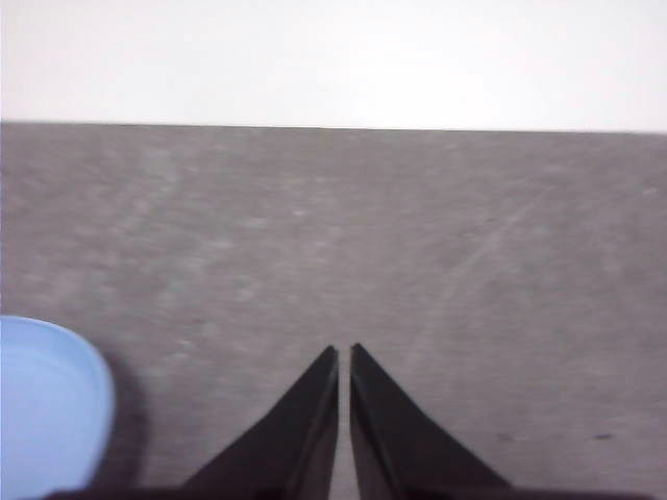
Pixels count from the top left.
**If I'm looking through this camera, how far away is the blue plate seen at <47, 406>?
[a] 80 mm
[b] 262 mm
[c] 118 mm
[d] 176 mm**
[b] 262 mm

**Is pixel <392, 455> in front of pixel <448, 372>, as seen from the camera?
[a] No
[b] Yes**
[b] Yes

**I want to know how far pixel <202, 215> is from the camera.
[a] 464 mm
[b] 229 mm
[c] 113 mm**
[a] 464 mm

**Figure out whether pixel <445, 89> or pixel <113, 448> is nearer the camera.
[a] pixel <445, 89>
[b] pixel <113, 448>**
[b] pixel <113, 448>

**Determine whether pixel <89, 439> or pixel <513, 94> is closer to the camera.
[a] pixel <89, 439>
[b] pixel <513, 94>**
[a] pixel <89, 439>

**Tell me how far it is between pixel <513, 94> and the blue plate seen at <47, 406>.
[a] 660 mm
[b] 335 mm**
[a] 660 mm

